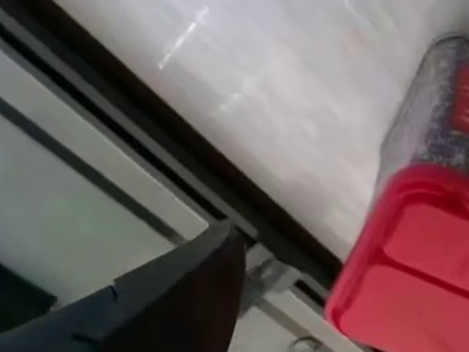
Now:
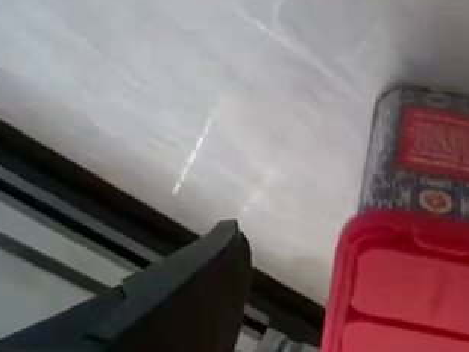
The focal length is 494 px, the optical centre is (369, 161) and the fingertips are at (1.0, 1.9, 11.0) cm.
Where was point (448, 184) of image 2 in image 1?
out of view
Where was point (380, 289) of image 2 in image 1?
[415, 241]
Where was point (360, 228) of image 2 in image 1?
[412, 180]
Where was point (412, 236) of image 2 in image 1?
[462, 199]
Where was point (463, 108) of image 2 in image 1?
out of view
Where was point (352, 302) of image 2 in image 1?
[384, 248]
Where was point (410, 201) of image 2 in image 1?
[464, 163]
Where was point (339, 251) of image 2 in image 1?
[382, 197]
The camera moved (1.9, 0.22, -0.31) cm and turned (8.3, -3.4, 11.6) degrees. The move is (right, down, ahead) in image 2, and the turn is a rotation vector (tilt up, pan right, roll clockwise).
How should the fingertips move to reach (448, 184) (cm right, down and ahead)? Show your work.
Match in image 1: out of view, so can't triangulate
Estimated depth ≈ 11.7 cm
Right of the camera = (x - centre x) · depth / focal length = (448 - 369) · 11.7 / 494 = 1.9 cm
Down from the camera = (y - centre y) · depth / focal length = (184 - 161) · 11.7 / 494 = 0.5 cm
Offset = (right, down, depth) - fingertips = (1.9, 0.5, 11.7) - (1.0, 1.9, 11.0) = (0.9, -1.4, 0.7) cm
Between the fingers? maybe
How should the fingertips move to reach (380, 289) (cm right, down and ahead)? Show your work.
Match in image 1: (415, 241)
Lens distortion: small
With the camera's turn undone = (415, 241) rotated by (-8.3, 3.4, -11.6) degrees = (470, 303)
Parallax in x = 470 - 380 = 90 px
Pixels from centre = 470 - 369 = 101 px
Depth = (focal length · move right - pixels from centre · move ahead) / parallax = (494 · 1.9 - 101 · (-0.31)) / 90 = (938.6 - (-31.31)) / 90 = 969.91 / 90 = 10.8 cm
Right of the camera = (x - centre x) · depth / focal length = (380 - 369) · 10.8 / 494 = 0.2 cm
Down from the camera = (y - centre y) · depth / focal length = (289 - 161) · 10.8 / 494 = 2.8 cm
Offset = (right, down, depth) - fingertips = (0.2, 2.8, 10.8) - (1.0, 1.9, 11.0) = (-0.8, 0.9, -0.2) cm
Between the fingers? yes
